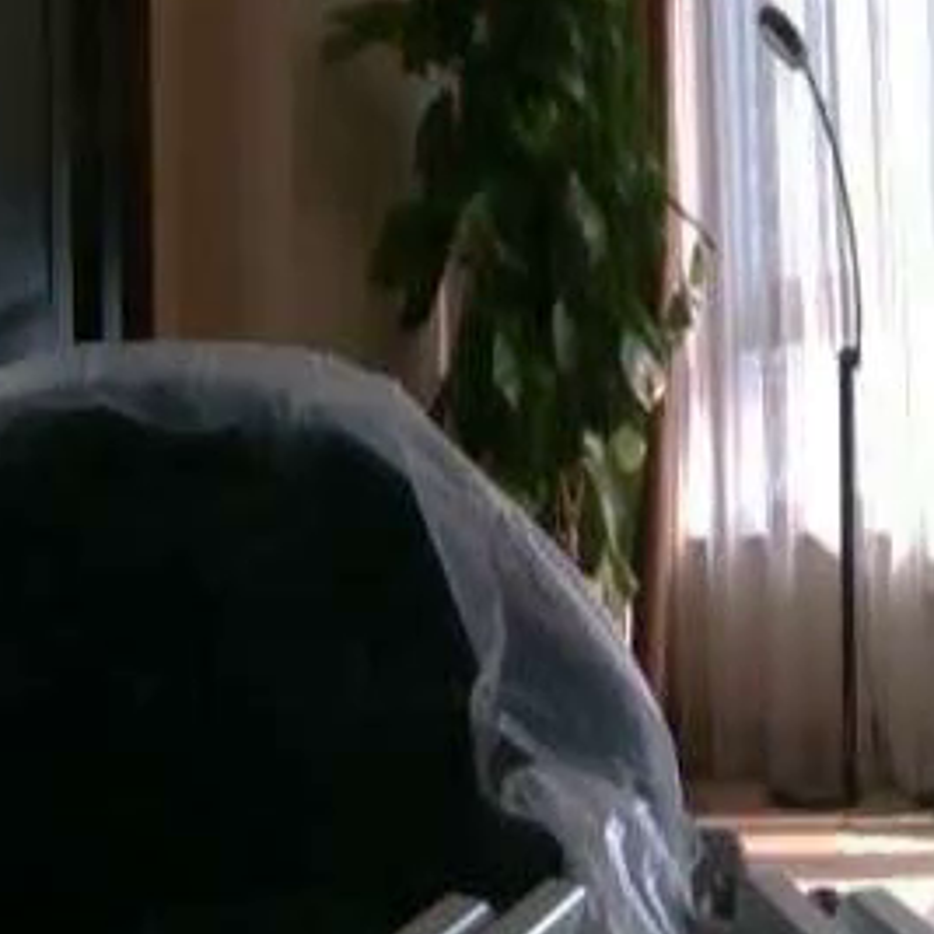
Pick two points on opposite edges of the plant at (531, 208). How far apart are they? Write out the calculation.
Actual size ≈ 63.4 cm
Opposite edges: (375, 255), (663, 169)
Size in pixels = √((663 − 375)² + (255 − 169)²) = 301 px
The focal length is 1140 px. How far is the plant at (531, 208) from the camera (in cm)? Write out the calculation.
Distance = focal length × actual size / size in pixels = 1140 × 63.4 / 301 = 240.1 cm
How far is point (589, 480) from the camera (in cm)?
236.0
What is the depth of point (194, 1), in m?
2.619
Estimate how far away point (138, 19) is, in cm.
262.3
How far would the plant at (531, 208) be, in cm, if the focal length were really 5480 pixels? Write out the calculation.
Distance = focal length × actual size / size in pixels = 5480 × 63.4 / 301 = 1154.3 cm
